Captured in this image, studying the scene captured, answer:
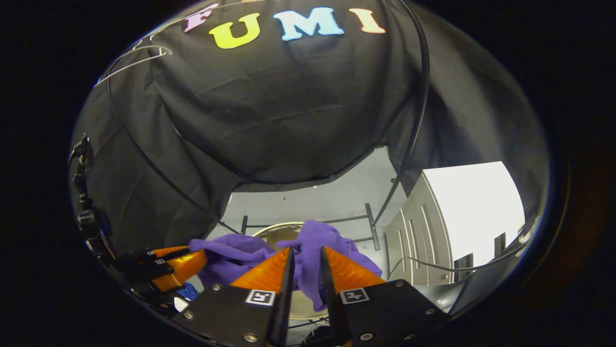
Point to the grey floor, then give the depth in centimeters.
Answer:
(330, 200), 100.7 centimeters

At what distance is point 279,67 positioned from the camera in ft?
2.243

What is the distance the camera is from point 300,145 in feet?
3.275

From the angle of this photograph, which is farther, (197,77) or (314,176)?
(314,176)

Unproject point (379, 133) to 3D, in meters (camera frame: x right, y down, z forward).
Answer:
(0.543, -0.344, 1.105)

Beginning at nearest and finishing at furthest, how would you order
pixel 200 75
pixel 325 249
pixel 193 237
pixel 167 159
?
pixel 325 249 → pixel 200 75 → pixel 167 159 → pixel 193 237

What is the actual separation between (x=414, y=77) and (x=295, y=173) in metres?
1.121

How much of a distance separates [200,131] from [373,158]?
127.4 centimetres

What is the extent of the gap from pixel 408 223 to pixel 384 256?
0.373 meters

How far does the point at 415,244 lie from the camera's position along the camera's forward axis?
41.2cm

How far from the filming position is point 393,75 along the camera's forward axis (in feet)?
2.430

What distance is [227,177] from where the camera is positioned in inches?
43.48

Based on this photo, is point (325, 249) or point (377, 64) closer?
point (325, 249)

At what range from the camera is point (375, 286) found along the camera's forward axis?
6.6 cm

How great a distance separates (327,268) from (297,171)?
1027 millimetres

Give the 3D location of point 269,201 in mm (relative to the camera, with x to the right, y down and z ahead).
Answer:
(-260, 220, 1064)

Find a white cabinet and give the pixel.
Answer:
(460, 212)

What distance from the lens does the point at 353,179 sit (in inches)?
43.07

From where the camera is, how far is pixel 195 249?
0.152 meters
